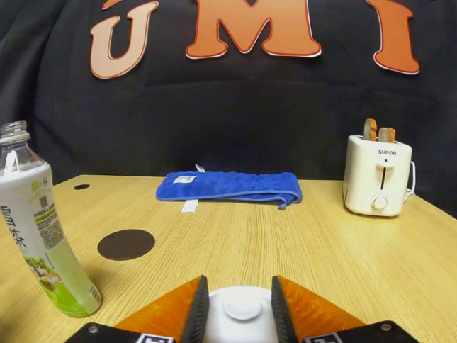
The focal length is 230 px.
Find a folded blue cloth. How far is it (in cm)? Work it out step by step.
Location: (228, 188)
Edges: (156, 189), (299, 186)
Size in pixels = √((299 − 156)² + (189 − 186)²) = 143 px
Physical size ≈ 35.2 cm
Depth = focal length × physical size / size in pixels = 230 × 35.2 / 143 = 56.6 cm
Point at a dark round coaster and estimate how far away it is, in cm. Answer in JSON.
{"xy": [126, 244], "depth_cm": 31.5}
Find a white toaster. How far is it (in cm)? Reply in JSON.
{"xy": [378, 176], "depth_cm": 37.7}
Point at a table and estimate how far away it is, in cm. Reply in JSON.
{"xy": [348, 261], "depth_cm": 27.1}
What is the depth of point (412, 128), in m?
0.519
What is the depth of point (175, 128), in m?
0.635
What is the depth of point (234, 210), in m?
0.467
